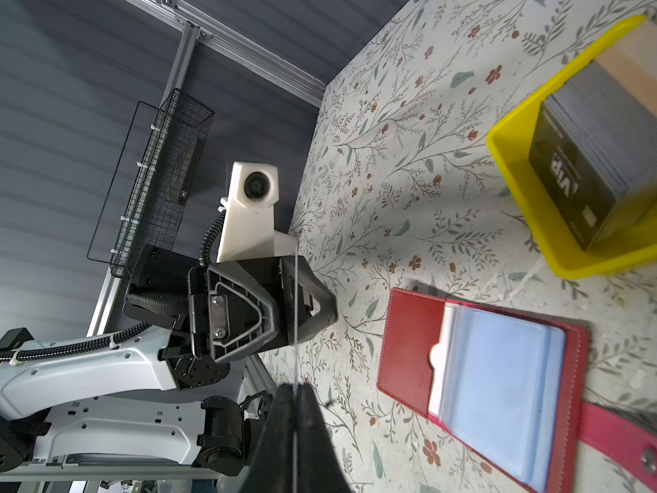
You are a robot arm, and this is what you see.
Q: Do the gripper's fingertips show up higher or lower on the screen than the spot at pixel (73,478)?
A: Higher
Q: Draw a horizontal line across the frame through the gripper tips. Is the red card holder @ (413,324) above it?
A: Yes
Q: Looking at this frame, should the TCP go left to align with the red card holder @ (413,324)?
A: No
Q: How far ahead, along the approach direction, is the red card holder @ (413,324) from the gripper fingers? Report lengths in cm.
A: Around 15.4 centimetres
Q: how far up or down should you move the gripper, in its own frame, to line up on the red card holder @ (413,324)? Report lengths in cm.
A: Down by 10.6 centimetres
